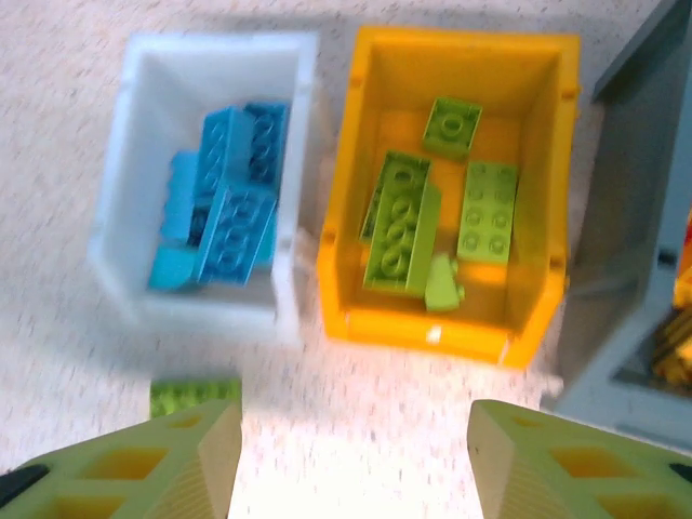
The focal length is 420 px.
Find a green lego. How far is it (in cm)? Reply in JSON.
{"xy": [196, 393], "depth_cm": 28.6}
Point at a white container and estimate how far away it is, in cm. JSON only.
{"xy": [217, 308], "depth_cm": 25.7}
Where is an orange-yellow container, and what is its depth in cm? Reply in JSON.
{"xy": [433, 330], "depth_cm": 24.1}
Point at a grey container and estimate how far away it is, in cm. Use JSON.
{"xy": [627, 271], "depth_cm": 18.3}
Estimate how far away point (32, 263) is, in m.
0.331
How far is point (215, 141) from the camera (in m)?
0.283
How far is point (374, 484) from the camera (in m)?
0.272
